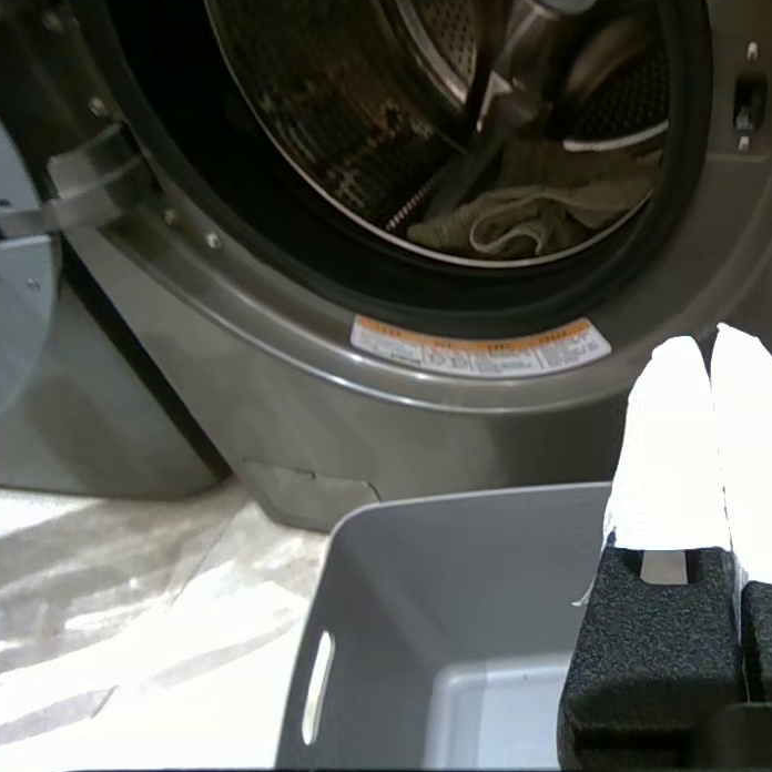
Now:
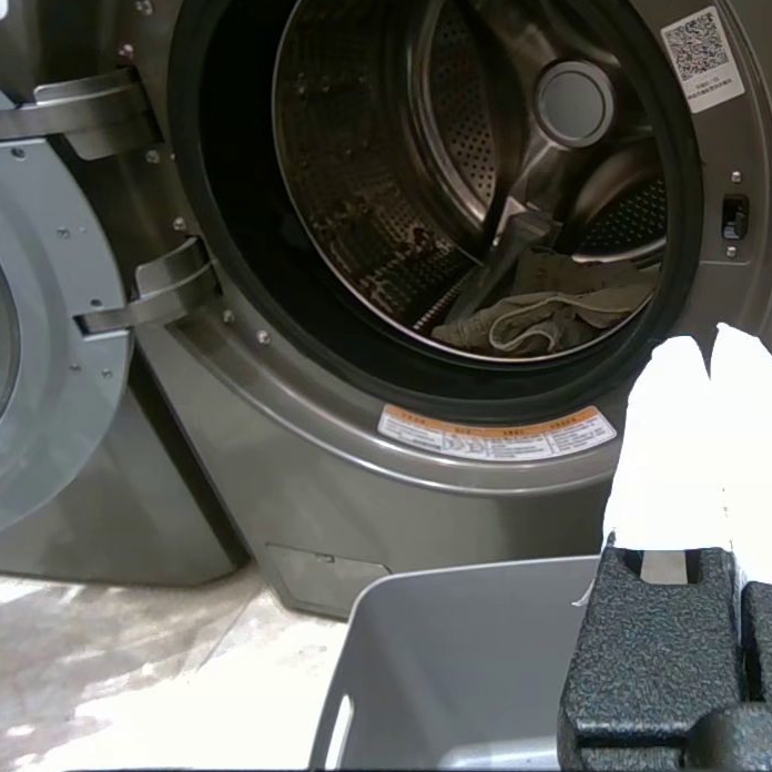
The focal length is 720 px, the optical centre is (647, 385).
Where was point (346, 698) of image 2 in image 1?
[326, 634]
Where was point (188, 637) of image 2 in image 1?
[173, 550]
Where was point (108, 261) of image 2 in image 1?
[9, 152]
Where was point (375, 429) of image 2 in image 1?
[347, 342]
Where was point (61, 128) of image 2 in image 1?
out of view
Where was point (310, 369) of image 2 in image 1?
[270, 276]
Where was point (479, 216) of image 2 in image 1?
[460, 96]
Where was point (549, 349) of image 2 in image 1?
[536, 252]
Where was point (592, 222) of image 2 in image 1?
[587, 102]
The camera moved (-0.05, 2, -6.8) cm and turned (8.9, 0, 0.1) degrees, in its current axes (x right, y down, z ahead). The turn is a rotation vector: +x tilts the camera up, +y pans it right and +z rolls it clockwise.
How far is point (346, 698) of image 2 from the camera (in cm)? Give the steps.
Same point in image 1: (326, 634)
Lens distortion: small
With the camera's turn undone = (326, 634) rotated by (-8.9, 0, -0.1) degrees = (304, 768)
Parallax in y = 768 - 698 = 70 px
Pixels from centre = 768 - 385 = 383 px
Depth = (focal length × move down - pixels from centre × move ahead) / parallax = (720 × 2 - 383 × (-6.8)) / 70 = (1440 - (-2604.4)) / 70 = 4044.4 / 70 = 57.8 cm
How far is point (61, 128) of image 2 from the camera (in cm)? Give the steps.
Same point in image 1: out of view, so can't triangulate
Estimated depth ≈ 53.6 cm
